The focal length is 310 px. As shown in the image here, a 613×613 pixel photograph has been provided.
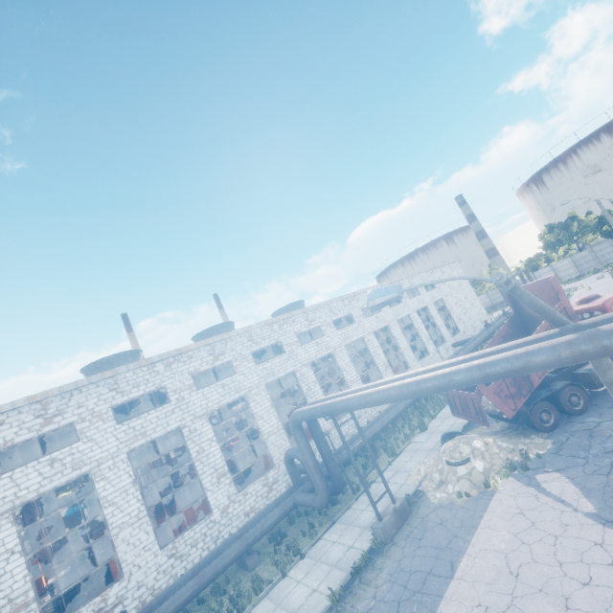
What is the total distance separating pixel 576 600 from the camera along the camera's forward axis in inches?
266

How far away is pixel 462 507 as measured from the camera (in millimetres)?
11234

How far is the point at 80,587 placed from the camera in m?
17.2

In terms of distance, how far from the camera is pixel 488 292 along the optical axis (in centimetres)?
6275

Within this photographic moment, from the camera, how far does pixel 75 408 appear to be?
618 inches

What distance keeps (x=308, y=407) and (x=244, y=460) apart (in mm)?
13756

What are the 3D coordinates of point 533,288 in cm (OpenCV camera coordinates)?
(1154, -90, 1555)

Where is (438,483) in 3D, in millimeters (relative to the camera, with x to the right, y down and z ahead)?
(5683, 7626, 13227)

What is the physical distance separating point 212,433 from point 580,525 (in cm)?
1702

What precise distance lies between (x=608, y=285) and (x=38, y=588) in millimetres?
59659

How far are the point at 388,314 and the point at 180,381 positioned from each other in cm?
2251

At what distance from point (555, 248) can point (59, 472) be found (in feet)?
233

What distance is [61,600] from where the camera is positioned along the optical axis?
15562 mm

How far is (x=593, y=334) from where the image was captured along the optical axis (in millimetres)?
5871

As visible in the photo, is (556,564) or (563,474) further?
(563,474)

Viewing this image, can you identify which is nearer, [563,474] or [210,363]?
[563,474]

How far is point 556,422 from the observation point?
13125mm

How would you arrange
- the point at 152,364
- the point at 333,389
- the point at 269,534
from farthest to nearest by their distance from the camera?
the point at 333,389 → the point at 152,364 → the point at 269,534

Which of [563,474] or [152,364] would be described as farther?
[152,364]

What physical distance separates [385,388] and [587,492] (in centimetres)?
675

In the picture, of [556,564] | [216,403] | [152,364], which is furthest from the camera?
[216,403]

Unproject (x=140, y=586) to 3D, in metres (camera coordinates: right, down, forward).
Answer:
(-7.84, 13.21, 14.45)

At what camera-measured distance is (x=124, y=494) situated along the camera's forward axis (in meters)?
15.4
